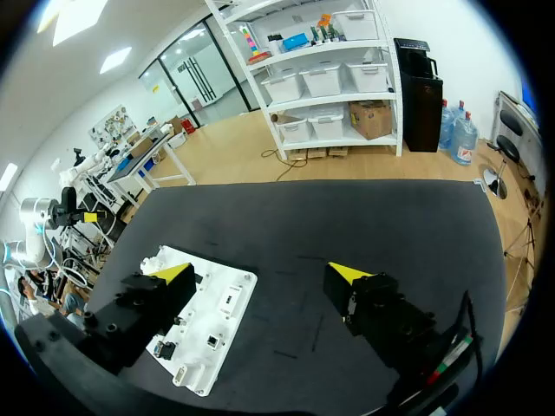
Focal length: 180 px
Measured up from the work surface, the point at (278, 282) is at 0.0 cm.
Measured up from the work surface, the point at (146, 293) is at 22.2 cm.
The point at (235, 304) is 2.6 cm above the work surface.
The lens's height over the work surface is 27.1 cm.
